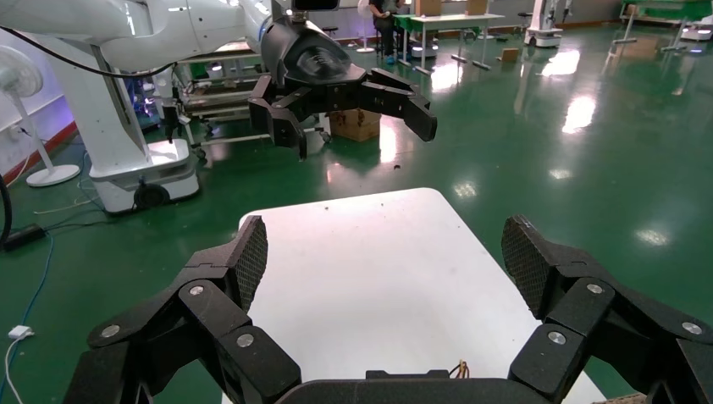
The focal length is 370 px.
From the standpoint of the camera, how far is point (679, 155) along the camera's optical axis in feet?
8.732

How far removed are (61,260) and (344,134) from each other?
2095 mm

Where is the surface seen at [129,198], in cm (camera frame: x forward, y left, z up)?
(224.2, 138.4, 2.0)

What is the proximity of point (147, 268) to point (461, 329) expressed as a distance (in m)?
1.745

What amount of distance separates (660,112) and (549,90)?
101.6 centimetres

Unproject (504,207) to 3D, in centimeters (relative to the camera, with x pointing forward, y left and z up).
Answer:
(219.7, -88.3, -3.1)

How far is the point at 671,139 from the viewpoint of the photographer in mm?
2893

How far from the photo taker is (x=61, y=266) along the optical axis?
1903 mm

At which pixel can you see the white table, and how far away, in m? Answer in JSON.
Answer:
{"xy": [362, 254], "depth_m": 0.833}

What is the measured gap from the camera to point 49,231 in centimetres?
216.5

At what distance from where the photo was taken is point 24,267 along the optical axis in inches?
75.08

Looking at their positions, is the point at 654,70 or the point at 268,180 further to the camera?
the point at 654,70

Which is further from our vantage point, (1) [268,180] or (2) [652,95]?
(2) [652,95]

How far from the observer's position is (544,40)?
5.849m

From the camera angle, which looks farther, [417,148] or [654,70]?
[654,70]

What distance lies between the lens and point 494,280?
74.8 cm

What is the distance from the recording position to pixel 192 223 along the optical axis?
2187 millimetres

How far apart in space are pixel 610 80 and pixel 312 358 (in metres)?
4.985
